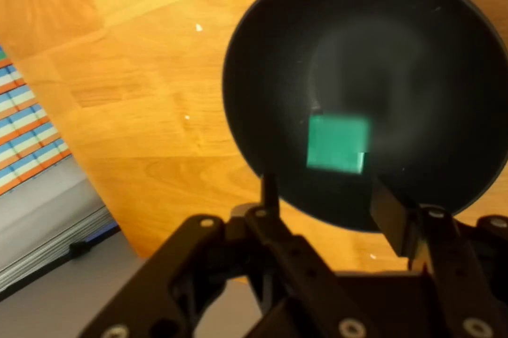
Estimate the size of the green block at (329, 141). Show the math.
True size ≈ 5.0 cm
Edge pixels: (308, 140), (368, 145)
Apparent size = √((368 - 308)² + (145 - 140)²) = 60 px
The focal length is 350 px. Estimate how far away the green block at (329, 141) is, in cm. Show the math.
Distance = focal length × true size / apparent size = 350 × 5.0 / 60 = 29.2 cm
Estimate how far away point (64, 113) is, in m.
0.493
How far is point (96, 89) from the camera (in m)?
0.423
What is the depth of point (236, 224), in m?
0.118
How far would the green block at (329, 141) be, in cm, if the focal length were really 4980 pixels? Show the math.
Distance = focal length × true size / apparent size = 4980 × 5.0 / 60 = 415.0 cm
